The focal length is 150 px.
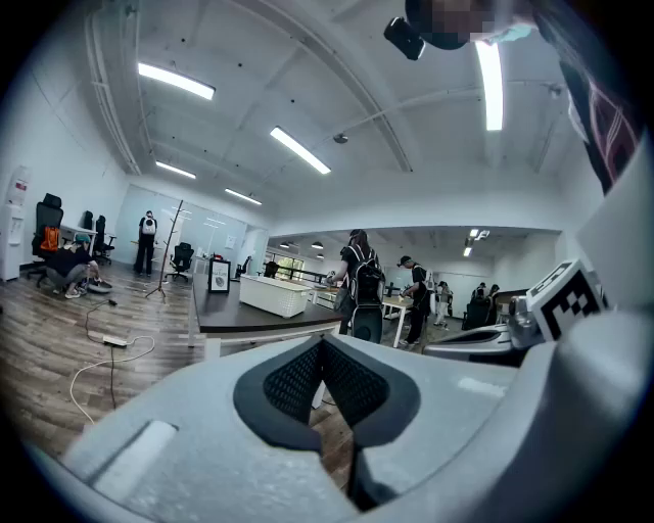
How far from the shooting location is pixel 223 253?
15.530ft

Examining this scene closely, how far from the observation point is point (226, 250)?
481.0 cm

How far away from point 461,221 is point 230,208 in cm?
636.4

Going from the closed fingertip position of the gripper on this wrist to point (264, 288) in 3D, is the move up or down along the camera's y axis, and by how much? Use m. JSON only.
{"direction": "down", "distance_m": 0.096}

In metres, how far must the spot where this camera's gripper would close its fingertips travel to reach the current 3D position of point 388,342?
3.036

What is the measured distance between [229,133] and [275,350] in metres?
4.570

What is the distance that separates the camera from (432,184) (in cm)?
248.7

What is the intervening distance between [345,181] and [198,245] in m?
4.880

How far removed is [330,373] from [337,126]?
3.441 meters

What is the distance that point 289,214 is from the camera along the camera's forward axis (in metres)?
5.359

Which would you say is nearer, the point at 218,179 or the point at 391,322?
the point at 391,322

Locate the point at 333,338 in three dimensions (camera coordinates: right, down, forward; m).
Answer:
(0.007, 0.053, 0.096)

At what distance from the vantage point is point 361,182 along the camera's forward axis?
3598 mm

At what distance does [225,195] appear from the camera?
4.679 metres

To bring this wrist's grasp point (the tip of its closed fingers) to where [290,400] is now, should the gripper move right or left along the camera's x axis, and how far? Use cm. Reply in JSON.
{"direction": "left", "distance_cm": 2.6}

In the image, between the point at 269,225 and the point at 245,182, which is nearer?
the point at 245,182

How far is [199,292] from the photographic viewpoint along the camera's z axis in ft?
2.378

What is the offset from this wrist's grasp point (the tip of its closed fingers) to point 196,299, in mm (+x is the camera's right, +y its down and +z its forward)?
(-611, 141, 495)

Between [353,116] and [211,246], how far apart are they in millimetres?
5235

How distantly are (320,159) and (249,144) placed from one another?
221.8cm

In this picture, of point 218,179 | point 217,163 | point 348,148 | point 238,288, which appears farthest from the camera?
point 218,179

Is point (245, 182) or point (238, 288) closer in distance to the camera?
point (238, 288)

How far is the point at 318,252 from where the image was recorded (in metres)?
5.271

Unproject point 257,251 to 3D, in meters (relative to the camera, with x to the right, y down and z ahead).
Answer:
(-2.428, -0.268, 5.404)

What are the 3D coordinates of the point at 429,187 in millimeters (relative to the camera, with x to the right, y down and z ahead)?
(2072, -1402, 2521)

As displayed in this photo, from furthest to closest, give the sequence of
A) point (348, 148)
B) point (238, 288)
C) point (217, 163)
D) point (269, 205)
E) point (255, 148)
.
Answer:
1. point (269, 205)
2. point (217, 163)
3. point (255, 148)
4. point (348, 148)
5. point (238, 288)

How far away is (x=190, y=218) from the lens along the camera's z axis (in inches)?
156.04
